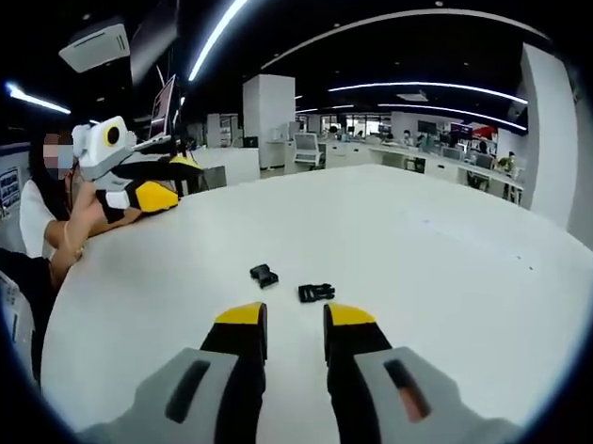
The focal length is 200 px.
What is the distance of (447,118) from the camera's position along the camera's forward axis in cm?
354.8

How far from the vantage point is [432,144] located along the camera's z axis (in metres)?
3.274

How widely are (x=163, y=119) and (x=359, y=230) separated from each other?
2.450 feet

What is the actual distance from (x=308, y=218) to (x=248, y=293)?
0.184m

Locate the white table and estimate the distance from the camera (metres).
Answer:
[449,249], 0.221 metres

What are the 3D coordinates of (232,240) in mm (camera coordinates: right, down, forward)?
(-91, 26, 273)

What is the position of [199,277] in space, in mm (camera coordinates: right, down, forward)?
(-109, 63, 198)

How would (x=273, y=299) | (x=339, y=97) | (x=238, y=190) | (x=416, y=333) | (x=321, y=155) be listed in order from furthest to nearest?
(x=339, y=97) → (x=321, y=155) → (x=238, y=190) → (x=273, y=299) → (x=416, y=333)

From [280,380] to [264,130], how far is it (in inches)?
192.14

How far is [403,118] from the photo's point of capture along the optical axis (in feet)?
14.512

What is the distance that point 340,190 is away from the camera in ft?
1.592

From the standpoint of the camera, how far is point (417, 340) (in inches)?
4.53

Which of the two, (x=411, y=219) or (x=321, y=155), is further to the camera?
(x=321, y=155)

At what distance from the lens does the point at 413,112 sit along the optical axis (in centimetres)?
419.8

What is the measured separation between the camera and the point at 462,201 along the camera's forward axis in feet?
1.357

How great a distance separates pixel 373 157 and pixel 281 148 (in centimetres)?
265.7

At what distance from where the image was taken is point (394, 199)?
416 mm

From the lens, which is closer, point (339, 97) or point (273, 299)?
point (273, 299)
